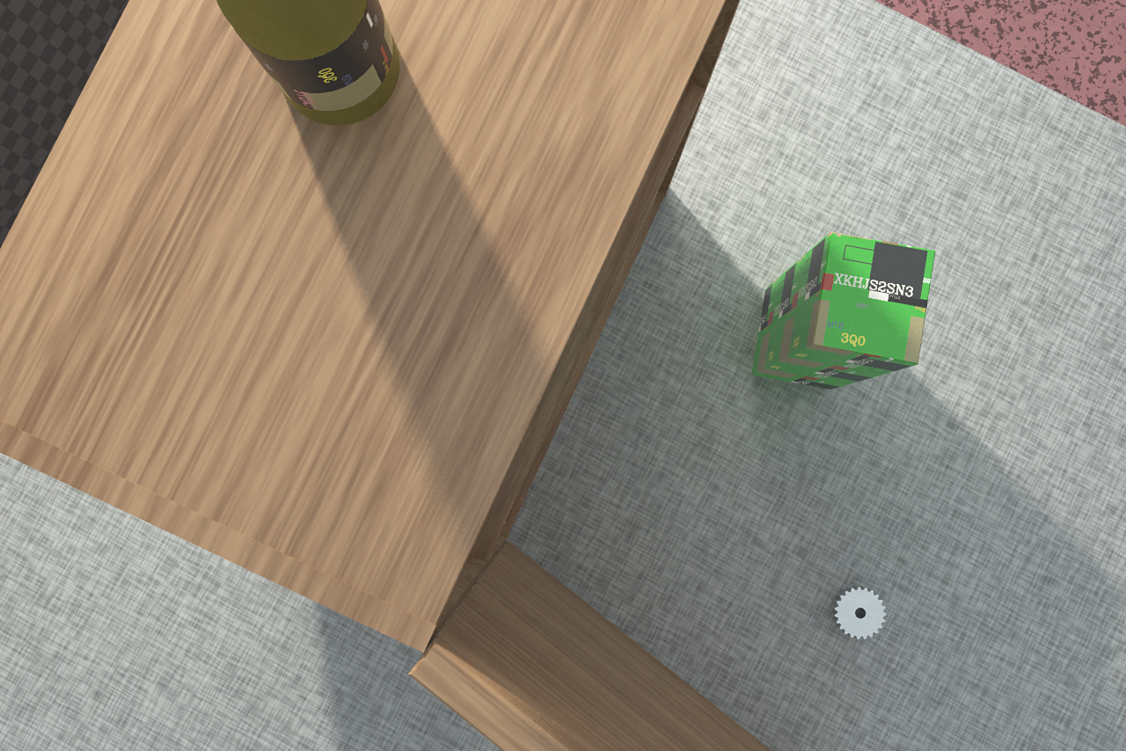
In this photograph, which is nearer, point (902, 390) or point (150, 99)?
point (150, 99)

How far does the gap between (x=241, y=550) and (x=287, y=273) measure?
0.10m

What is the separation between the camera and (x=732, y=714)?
0.79 meters

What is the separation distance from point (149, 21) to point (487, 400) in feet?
0.60

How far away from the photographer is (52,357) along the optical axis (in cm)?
34.6

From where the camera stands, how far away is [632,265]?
32.00 inches

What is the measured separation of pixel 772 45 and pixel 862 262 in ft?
0.99

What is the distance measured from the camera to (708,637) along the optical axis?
31.32 inches

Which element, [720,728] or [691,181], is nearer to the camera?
[720,728]

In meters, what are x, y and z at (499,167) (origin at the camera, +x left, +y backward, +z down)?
(0.022, -0.352, -0.073)

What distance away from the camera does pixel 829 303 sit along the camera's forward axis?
0.62 m

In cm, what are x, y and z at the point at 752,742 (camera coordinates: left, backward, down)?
(-14.0, -74.0, 27.2)

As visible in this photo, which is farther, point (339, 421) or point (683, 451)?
point (683, 451)

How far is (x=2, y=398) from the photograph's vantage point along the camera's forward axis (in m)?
0.34

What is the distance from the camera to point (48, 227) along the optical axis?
35.0cm

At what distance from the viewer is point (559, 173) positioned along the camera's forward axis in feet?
1.16

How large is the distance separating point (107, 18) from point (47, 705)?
0.80m
